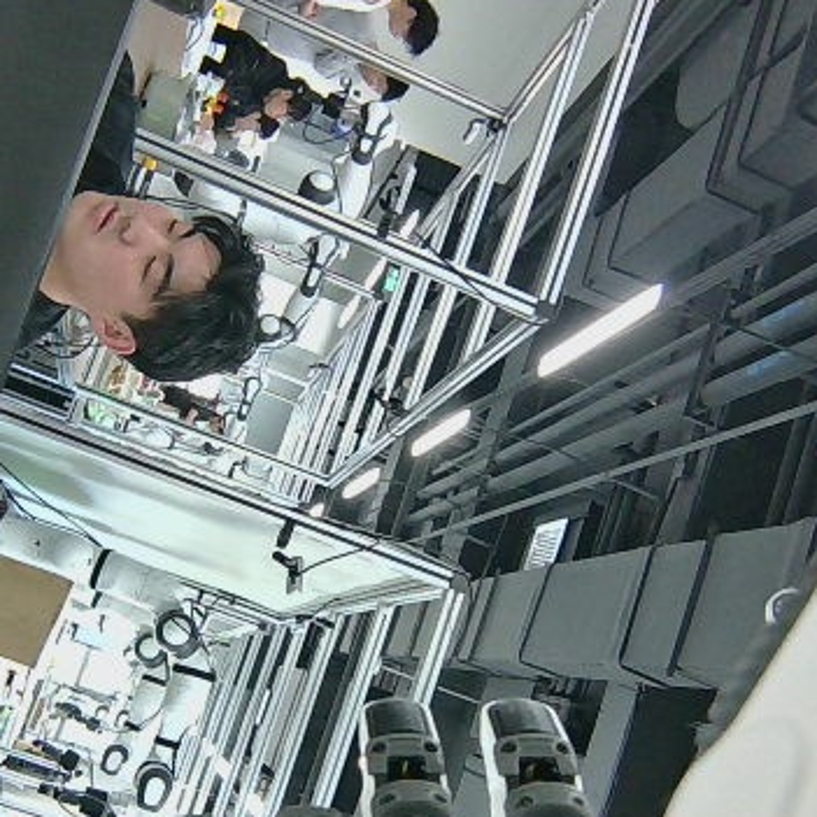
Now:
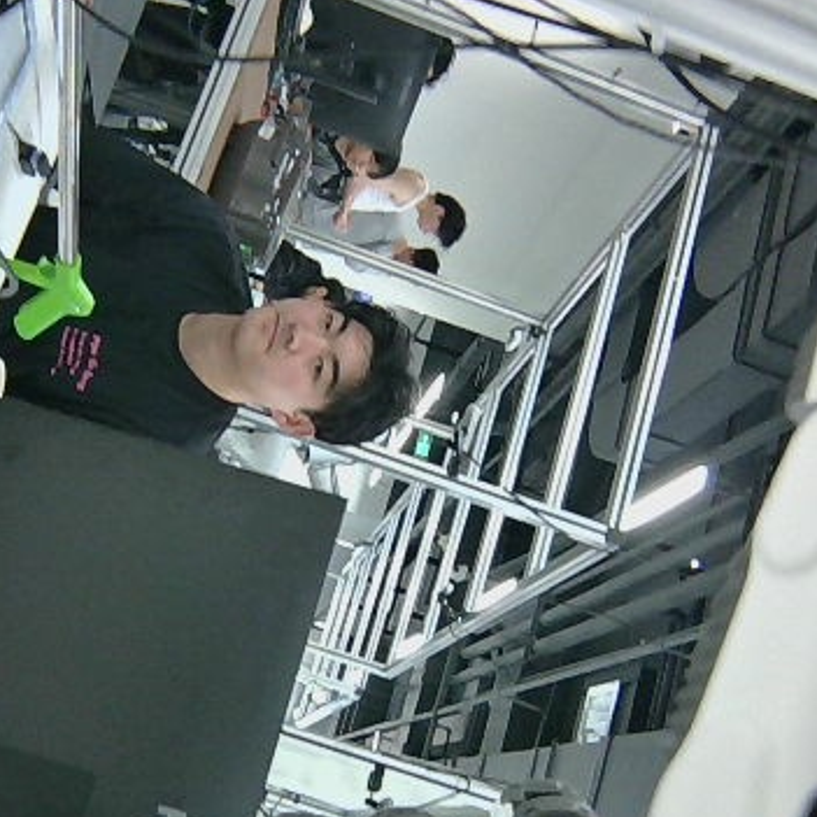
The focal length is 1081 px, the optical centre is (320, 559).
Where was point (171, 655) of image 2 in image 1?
out of view
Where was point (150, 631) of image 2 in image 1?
out of view
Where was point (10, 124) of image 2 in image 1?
out of view
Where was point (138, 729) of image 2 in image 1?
out of view
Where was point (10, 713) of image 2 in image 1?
out of view
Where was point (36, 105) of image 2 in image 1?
out of view
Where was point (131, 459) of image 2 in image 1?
out of view
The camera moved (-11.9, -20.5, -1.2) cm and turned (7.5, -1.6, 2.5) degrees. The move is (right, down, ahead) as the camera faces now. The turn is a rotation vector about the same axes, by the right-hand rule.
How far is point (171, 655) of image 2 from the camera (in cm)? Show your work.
In image 1: out of view, so can't triangulate
Depth ≈ 65.3 cm
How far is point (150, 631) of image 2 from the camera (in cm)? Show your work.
In image 1: out of view, so can't triangulate
Depth ≈ 65.5 cm
